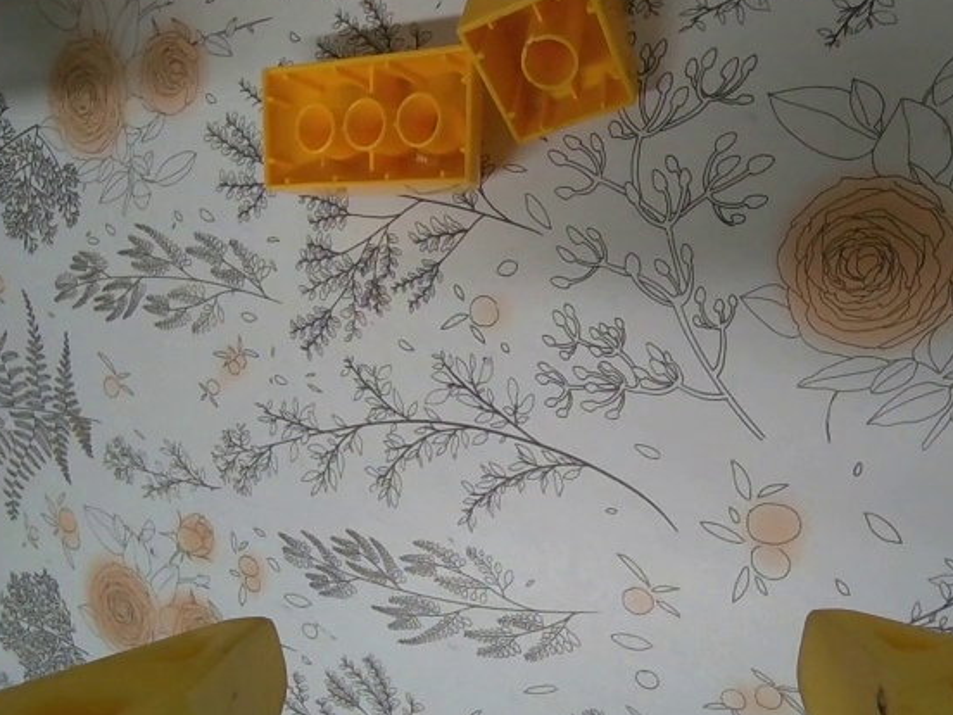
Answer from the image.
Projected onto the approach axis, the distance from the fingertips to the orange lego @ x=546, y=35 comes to ten centimetres.
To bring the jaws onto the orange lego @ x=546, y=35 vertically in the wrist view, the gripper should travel eight centimetres up.
